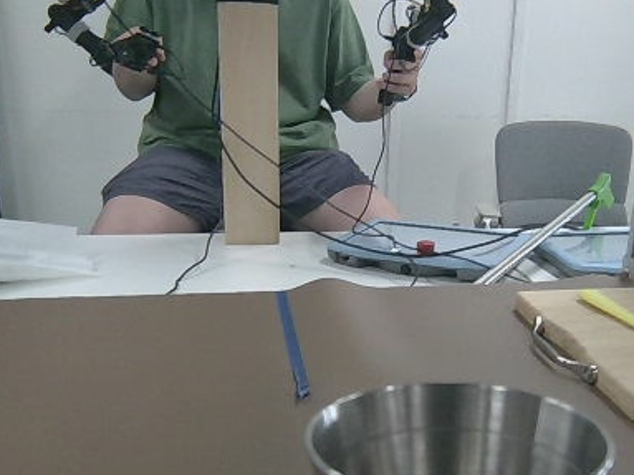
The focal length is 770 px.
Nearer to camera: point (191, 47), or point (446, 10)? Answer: point (446, 10)
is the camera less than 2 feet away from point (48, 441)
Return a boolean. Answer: true
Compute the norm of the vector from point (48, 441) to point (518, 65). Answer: approximately 8.1 feet
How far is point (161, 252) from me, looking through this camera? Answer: approximately 4.3 feet
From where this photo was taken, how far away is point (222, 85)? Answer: approximately 4.2 feet
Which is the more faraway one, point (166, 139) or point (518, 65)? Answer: point (518, 65)
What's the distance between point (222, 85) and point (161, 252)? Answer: approximately 1.0 feet
